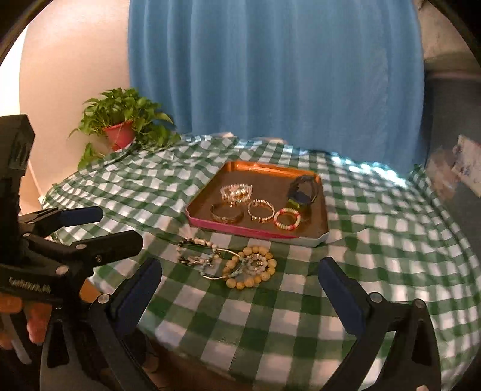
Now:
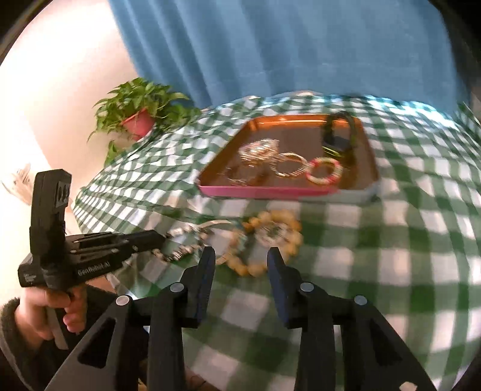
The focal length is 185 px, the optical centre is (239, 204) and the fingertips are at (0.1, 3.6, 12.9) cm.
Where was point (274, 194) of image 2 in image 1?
[250, 234]
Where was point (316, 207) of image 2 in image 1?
[281, 246]
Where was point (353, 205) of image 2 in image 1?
[306, 247]
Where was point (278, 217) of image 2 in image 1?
[256, 251]
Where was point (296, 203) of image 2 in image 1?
[267, 242]
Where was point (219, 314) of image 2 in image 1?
[218, 316]
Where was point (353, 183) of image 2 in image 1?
[308, 232]
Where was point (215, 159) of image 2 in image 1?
[200, 194]
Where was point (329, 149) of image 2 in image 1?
[292, 202]
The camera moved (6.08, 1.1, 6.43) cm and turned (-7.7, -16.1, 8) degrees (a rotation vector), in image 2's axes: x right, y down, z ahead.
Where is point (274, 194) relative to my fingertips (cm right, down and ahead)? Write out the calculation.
Match in image 1: (250, 234)
Lens distortion: small
Corrected for the turn = (250, 234) rotated by (7.7, 16.1, -8) degrees = (307, 204)
Parallax in x = 307 - 274 = 33 px
Pixels from centre = 307 - 239 = 68 px
Depth = (focal length * move right - pixels from centre * move ahead) / parallax = (185 * 6.08 - 68 * 6.43) / 33 = (1124.8 - 437.24) / 33 = 687.56 / 33 = 20.8 cm
Right of the camera = (x - centre x) * depth / focal length = (274 - 239) * 20.8 / 185 = 3.9 cm
Down from the camera = (y - centre y) * depth / focal length = (194 - 204) * 20.8 / 185 = -1.1 cm
Offset = (right, down, depth) - fingertips = (3.9, -1.1, 20.8) - (0.1, 3.6, 12.9) = (3.8, -4.7, 7.9) cm
Would the fingertips close on that exact spot? no
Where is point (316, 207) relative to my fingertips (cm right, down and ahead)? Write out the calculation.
Match in image 1: (281, 246)
Lens distortion: small
Corrected for the turn = (281, 246) rotated by (7.7, 16.1, -8) degrees = (344, 213)
Parallax in x = 344 - 316 = 28 px
Pixels from centre = 344 - 239 = 105 px
Depth = (focal length * move right - pixels from centre * move ahead) / parallax = (185 * 6.08 - 105 * 6.43) / 28 = (1124.8 - 675.15) / 28 = 449.65 / 28 = 16.1 cm
Right of the camera ~ 7.1 cm
Down from the camera ~ 0.3 cm
Offset = (right, down, depth) - fingertips = (7.1, 0.3, 16.1) - (0.1, 3.6, 12.9) = (7.0, -3.3, 3.2) cm
Would the fingertips close on that exact spot? no
